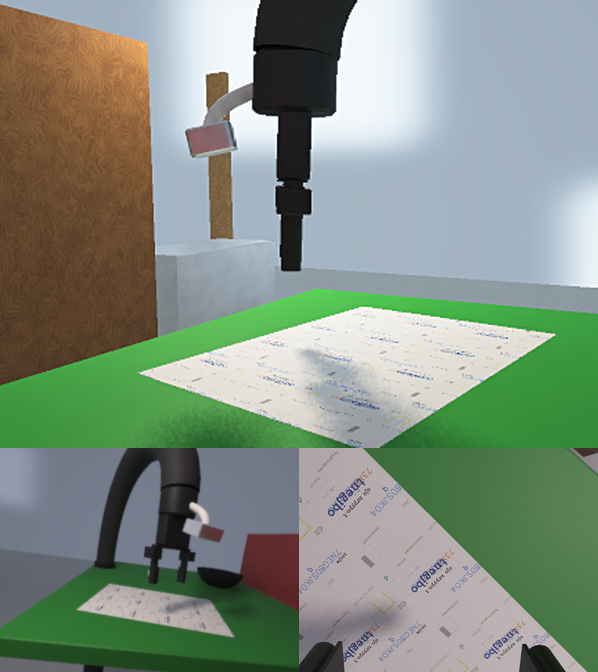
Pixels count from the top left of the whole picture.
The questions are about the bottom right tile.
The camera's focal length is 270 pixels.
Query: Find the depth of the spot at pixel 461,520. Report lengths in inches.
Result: The spot at pixel 461,520 is at a depth of 6.5 in.
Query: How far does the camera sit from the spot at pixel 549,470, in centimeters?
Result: From the lens, the spot at pixel 549,470 is about 16.1 cm away.
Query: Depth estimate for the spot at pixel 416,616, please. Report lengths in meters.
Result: The distance between the lens and the spot at pixel 416,616 is 0.175 m.
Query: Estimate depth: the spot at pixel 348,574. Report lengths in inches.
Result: The distance between the lens and the spot at pixel 348,574 is 6.5 in.
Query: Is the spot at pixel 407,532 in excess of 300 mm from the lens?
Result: no
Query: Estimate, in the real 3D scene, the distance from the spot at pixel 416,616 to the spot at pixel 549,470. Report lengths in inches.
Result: The distance from the spot at pixel 416,616 to the spot at pixel 549,470 is 4.9 in.
